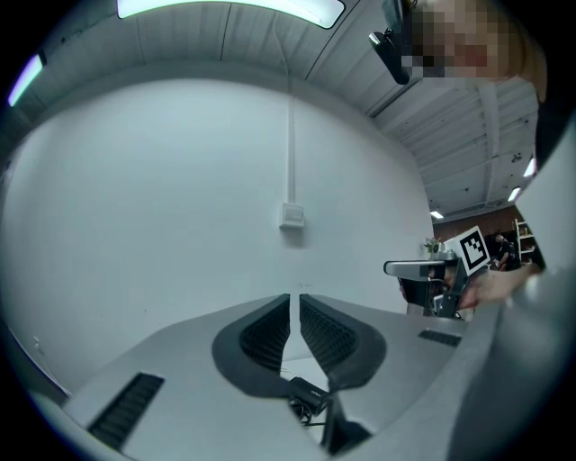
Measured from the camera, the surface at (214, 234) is 16.5 in away.
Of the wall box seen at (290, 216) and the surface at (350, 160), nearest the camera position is the wall box seen at (290, 216).
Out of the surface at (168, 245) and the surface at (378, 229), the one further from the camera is the surface at (378, 229).
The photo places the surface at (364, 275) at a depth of 25.1 in.
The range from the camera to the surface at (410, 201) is 41.4 in.
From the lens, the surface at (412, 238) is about 37.2 in away.
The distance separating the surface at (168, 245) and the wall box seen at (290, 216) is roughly 16.9 in.
